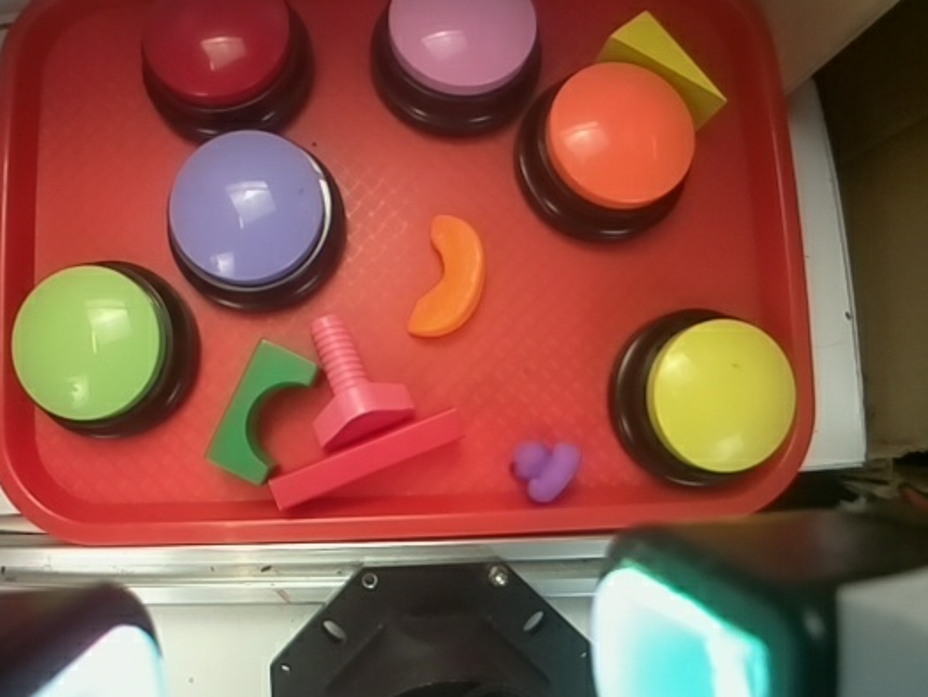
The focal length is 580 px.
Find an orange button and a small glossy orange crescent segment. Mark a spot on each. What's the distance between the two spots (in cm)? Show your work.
Orange button: at (618, 136), depth ~ 26.3 cm
Small glossy orange crescent segment: at (454, 276), depth ~ 27.8 cm
Offset in the image plane ~ 9.8 cm
Depth offset = 27.8 - 26.3 = 1.5 cm
Total distance = sqrt(offset in the image plane**2 + depth offset**2) = sqrt(9.8**2 + 1.5**2) = 9.9 cm
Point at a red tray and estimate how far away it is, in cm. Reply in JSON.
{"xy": [558, 341], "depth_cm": 29.1}
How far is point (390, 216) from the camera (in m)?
0.292
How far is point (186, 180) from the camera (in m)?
0.261
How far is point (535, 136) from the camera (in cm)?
27.7
